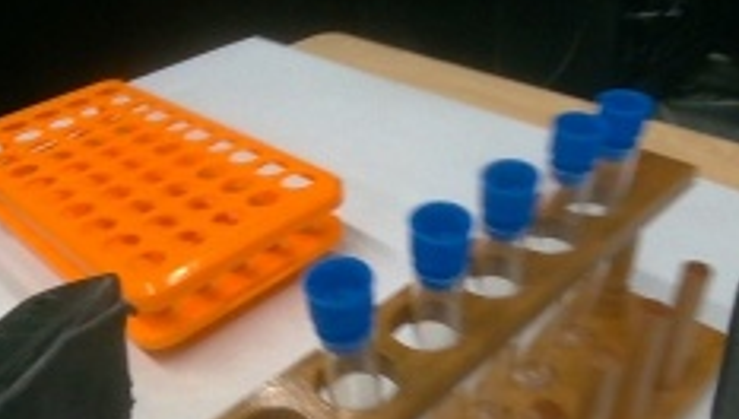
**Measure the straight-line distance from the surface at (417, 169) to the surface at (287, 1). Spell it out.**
One hundred seventeen centimetres.

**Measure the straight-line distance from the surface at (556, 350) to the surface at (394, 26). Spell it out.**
One hundred fifty-four centimetres.

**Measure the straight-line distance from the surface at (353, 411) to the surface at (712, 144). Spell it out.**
Forty-two centimetres.

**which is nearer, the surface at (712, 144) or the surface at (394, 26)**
The surface at (712, 144).

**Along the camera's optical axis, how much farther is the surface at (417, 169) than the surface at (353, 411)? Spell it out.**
Twenty-eight centimetres.

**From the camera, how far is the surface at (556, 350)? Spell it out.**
Twenty-eight centimetres.

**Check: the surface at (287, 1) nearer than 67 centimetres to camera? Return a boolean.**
False

